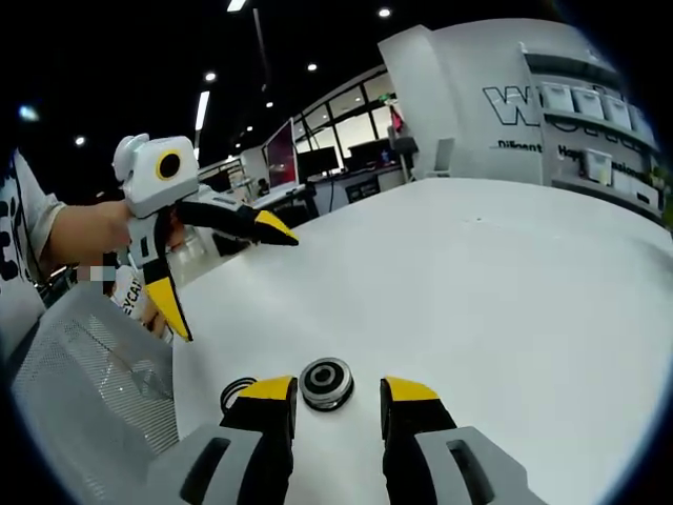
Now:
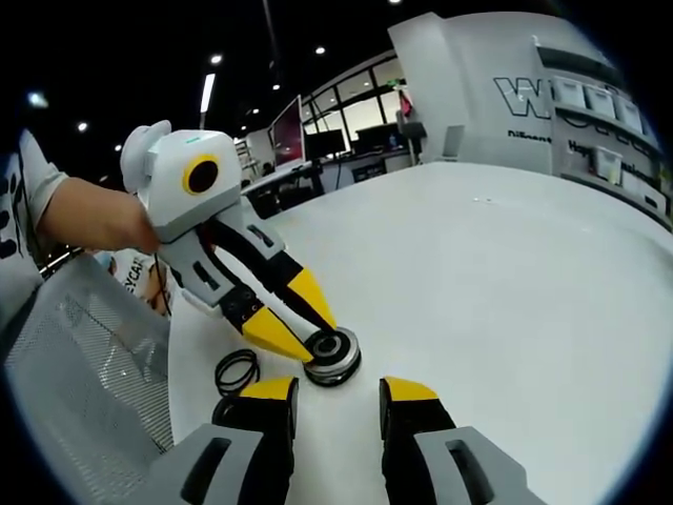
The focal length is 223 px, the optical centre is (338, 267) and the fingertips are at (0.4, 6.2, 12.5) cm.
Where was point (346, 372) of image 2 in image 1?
[341, 398]
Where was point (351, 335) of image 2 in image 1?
[344, 365]
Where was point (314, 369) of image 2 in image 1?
[311, 396]
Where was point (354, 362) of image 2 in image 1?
[348, 389]
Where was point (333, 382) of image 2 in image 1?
[329, 408]
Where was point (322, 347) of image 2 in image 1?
[318, 377]
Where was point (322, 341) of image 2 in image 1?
[318, 371]
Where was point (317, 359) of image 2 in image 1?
[313, 387]
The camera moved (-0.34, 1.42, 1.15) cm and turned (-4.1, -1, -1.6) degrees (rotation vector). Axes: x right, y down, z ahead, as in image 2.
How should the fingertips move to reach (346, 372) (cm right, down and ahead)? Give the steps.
In image 1: (341, 398)
Lens distortion: too large to triangulate
Estimated depth ≈ 13.6 cm
Right of the camera ≈ 0.5 cm
Down from the camera ≈ 6.9 cm
From the fingertips = (right, down, depth) - fingertips = (0.5, 6.9, 13.6) - (0.4, 6.2, 12.5) = (0.1, 0.7, 1.1) cm
If I closed now, would that point be between the fingertips? maybe
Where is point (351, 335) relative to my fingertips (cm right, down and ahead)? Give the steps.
In image 1: (344, 365)
Lens distortion: too large to triangulate
Estimated depth ≈ 15.5 cm
Right of the camera = (x - centre x) × depth / focal length = (351 - 338) × 15.5 / 223 = 0.9 cm
Down from the camera = (y - centre y) × depth / focal length = (335 - 267) × 15.5 / 223 = 4.7 cm
From the fingertips = (right, down, depth) - fingertips = (0.9, 4.7, 15.5) - (0.4, 6.2, 12.5) = (0.5, -1.5, 3.0) cm
If I closed now, would that point be between the fingertips? no
